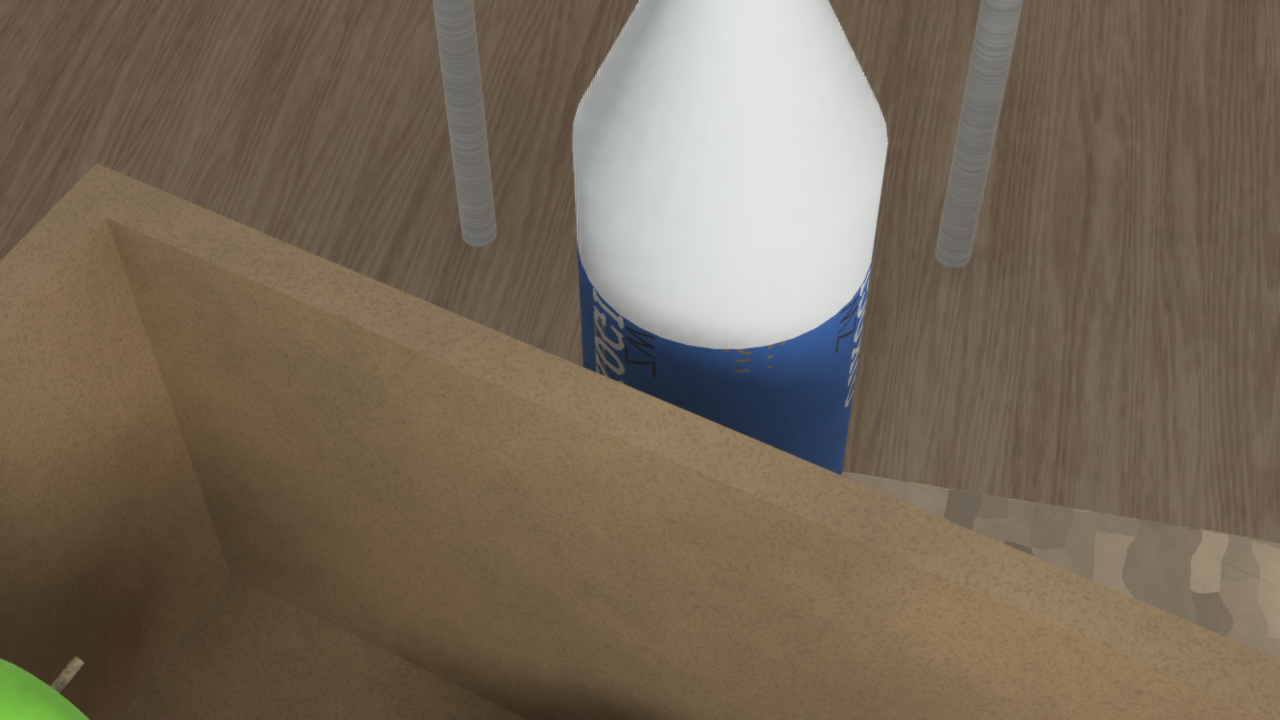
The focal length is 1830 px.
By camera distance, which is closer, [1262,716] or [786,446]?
[1262,716]

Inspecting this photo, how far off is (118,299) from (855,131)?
0.628ft

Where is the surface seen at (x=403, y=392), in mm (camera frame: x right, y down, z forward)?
(-57, 8, 439)

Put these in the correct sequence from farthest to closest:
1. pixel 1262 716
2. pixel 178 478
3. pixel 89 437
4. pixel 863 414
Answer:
pixel 863 414 → pixel 178 478 → pixel 89 437 → pixel 1262 716

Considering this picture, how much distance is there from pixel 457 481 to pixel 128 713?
0.16 metres

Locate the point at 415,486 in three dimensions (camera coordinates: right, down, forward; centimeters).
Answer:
(-5.8, 3.3, 47.2)

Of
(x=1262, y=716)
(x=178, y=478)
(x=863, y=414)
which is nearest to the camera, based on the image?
(x=1262, y=716)

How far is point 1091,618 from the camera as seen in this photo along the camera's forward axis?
378mm

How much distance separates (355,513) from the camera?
502 millimetres

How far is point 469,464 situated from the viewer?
0.45 metres

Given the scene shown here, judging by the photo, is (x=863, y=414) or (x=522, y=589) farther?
(x=863, y=414)

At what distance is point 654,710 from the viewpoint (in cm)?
50.0

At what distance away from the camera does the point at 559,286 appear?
4.743 ft

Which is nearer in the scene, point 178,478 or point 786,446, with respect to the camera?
point 786,446

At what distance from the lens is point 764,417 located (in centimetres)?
47.1

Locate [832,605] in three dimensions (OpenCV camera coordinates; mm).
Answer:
(43, 55, 414)

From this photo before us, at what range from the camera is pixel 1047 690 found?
396 millimetres

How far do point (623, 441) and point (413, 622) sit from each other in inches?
6.14

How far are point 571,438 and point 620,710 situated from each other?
12.4cm

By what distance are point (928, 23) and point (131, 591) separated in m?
1.23

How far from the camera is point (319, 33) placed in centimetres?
162.9

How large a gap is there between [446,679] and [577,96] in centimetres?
107.1

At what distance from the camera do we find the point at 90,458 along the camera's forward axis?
1.582 ft
